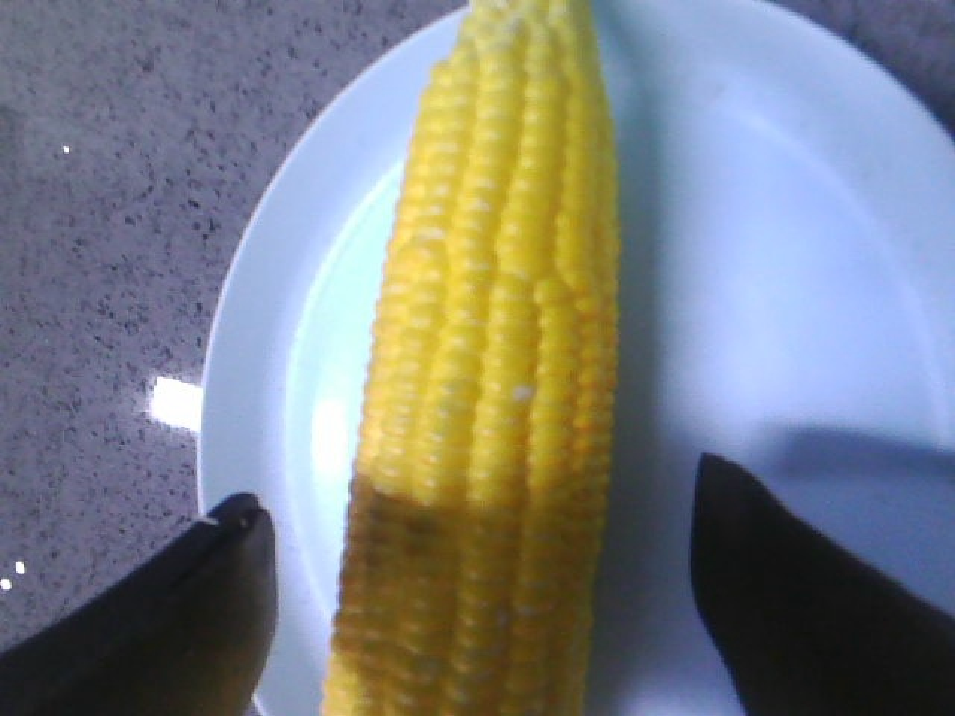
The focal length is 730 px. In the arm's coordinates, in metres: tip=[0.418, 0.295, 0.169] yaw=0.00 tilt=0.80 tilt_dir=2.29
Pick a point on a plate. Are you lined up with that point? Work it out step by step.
Plate: pixel (787, 178)
Spot straight below the gripper: (491, 542)
Gap right in the picture ≈ 0.043 m
Gap up in the picture ≈ 0.062 m
Picture right, in the arm's axes = (cos(yaw), sin(yaw)) = (cos(0.00), sin(0.00)) = (1.000, 0.000)
Picture up, in the arm's axes = (-sin(yaw), cos(yaw)) = (0.000, 1.000)
Move = gap right × picture right + gap up × picture up = 0.043 × (1.000, 0.000) + 0.062 × (0.000, 1.000) = (0.043, 0.062) m
Goal = tip + move = (0.418, 0.295) + (0.043, 0.062) = (0.461, 0.357) m
Distance to move = √(0.043² + 0.062²) = 0.075 m
Lined up (within 0.02 m)? 0.075 ≥ 0.02, so no
